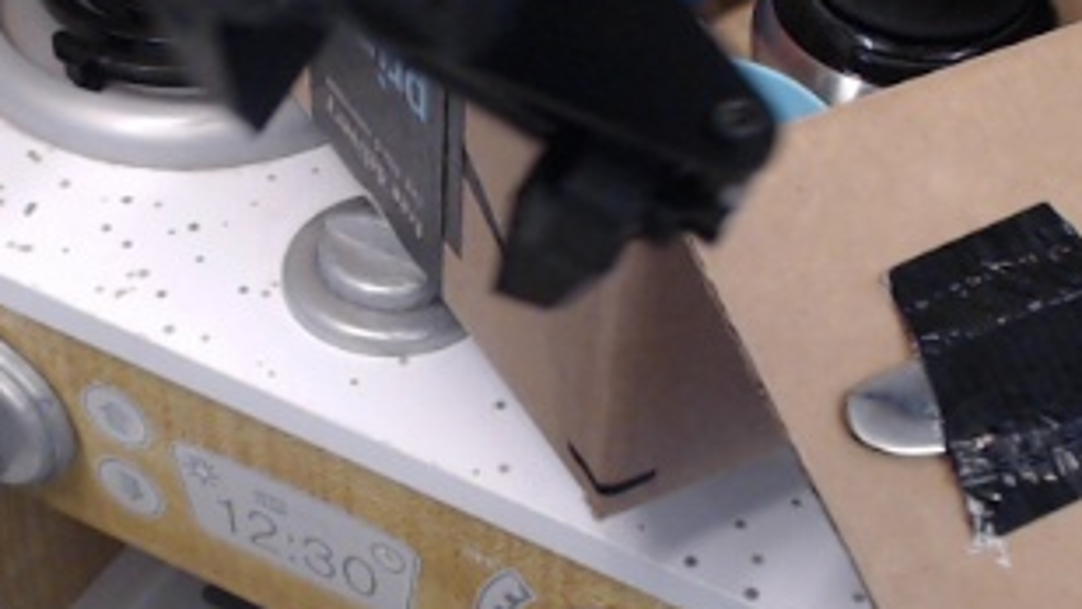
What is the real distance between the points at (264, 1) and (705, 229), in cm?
7.6
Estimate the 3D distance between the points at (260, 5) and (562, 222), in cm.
6.1
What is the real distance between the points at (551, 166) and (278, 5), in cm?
6.0
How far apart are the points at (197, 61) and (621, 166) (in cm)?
7.1
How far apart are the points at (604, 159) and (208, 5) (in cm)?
5.9
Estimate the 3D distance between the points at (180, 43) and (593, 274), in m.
0.070
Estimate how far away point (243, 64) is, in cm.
31.6
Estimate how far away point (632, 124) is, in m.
0.263
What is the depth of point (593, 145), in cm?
27.7
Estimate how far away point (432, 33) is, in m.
0.261
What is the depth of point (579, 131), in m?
0.282
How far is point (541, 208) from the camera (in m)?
0.281
